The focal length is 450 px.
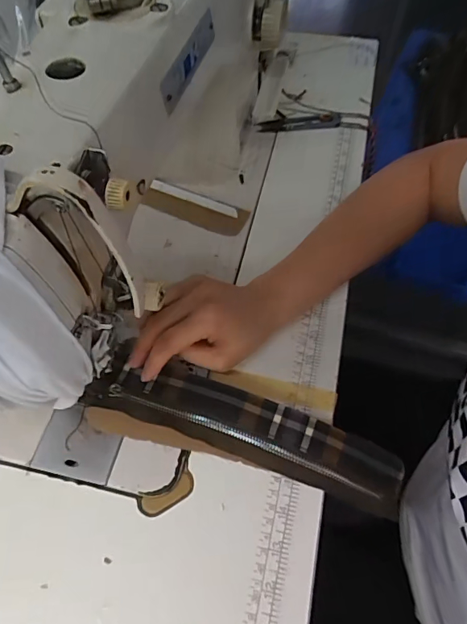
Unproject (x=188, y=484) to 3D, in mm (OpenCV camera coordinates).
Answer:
(-34, 131, 342)

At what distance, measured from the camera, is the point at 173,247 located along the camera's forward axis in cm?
45.9

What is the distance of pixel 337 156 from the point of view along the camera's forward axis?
0.529 meters

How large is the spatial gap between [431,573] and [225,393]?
0.266 meters

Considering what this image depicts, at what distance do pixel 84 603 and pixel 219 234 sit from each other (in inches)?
13.28

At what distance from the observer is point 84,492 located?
1.111 feet

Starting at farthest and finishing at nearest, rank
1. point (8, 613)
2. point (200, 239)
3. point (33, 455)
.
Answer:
point (200, 239) > point (33, 455) > point (8, 613)

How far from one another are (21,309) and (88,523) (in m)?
0.205

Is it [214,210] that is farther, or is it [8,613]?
[214,210]

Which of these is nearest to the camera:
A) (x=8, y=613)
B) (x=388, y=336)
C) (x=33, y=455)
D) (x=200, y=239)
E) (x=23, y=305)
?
(x=23, y=305)

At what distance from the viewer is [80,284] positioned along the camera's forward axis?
0.234 metres

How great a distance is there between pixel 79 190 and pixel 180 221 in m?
0.302

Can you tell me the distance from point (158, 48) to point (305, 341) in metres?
0.251

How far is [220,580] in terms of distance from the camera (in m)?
0.308

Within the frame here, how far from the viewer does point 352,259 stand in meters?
0.402

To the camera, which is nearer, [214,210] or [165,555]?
[165,555]

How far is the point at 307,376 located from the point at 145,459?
14.9 centimetres

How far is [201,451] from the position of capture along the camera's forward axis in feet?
1.150

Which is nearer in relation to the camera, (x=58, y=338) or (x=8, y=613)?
(x=58, y=338)

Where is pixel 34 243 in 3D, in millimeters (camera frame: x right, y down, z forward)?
(-89, -30, 200)

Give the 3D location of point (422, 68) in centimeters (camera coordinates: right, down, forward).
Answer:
(31.7, -40.8, 75.2)

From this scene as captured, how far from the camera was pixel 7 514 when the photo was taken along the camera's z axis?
33.1cm

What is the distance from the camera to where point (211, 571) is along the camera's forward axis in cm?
31.1
